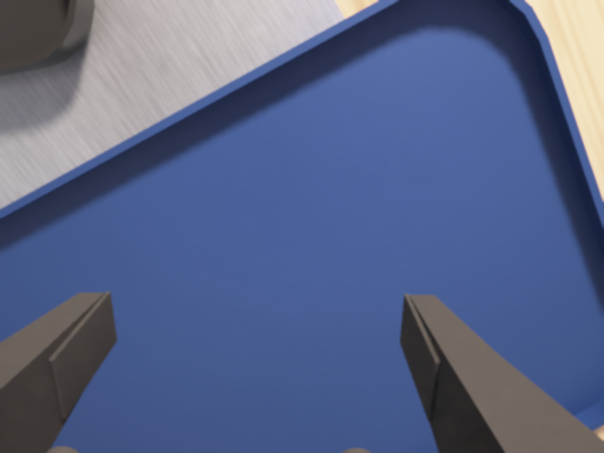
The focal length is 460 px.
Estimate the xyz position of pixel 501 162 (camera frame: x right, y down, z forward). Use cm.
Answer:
(7.7, -2.5, 17.8)

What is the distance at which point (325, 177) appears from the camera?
7.12 inches

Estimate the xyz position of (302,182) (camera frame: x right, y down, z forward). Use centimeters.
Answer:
(0.0, -1.7, 18.1)

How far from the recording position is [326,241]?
7.42 inches

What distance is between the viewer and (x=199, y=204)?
0.605ft

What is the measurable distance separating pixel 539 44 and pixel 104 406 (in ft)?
0.764

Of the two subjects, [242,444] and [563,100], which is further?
[242,444]

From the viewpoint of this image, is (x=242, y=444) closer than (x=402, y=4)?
No

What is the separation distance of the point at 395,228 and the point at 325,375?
0.245ft

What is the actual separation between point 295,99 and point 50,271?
125 mm

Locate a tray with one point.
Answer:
(327,240)

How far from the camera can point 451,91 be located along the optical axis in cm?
17.1

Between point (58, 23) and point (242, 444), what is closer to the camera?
point (58, 23)

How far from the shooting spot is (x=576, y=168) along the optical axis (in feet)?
0.575

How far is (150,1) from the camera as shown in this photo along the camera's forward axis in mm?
166

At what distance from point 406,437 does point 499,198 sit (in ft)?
0.389

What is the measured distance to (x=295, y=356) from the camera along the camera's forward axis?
0.204 metres

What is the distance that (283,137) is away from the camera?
0.176 m
